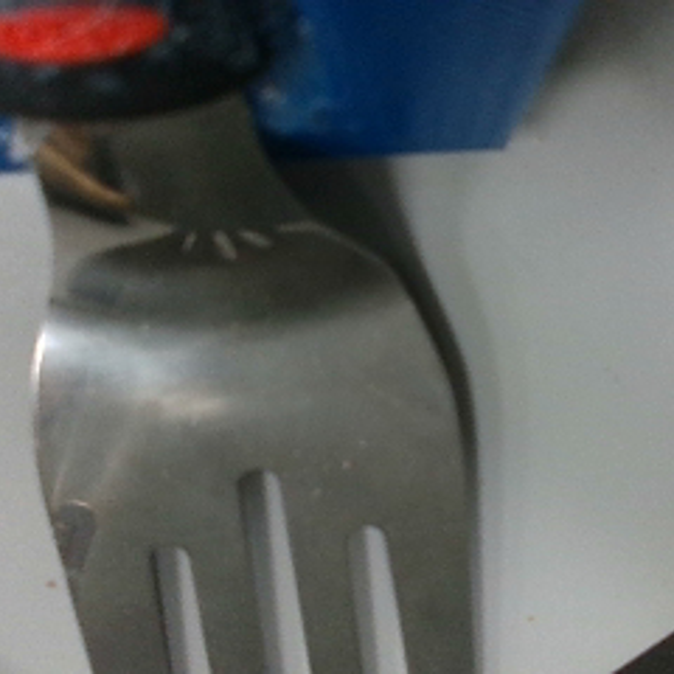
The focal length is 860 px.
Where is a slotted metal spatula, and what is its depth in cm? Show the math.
Position in the image: (240, 372)
Edges: (37, 387), (447, 387)
Span in pixels = 447 - 37 = 410 px
Actual span ≈ 4.1 cm
Depth = focal length × actual span / span in pixels = 860 × 4.1 / 410 = 8.6 cm
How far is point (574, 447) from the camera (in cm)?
9.4
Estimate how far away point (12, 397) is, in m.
0.088
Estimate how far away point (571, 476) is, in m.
0.096
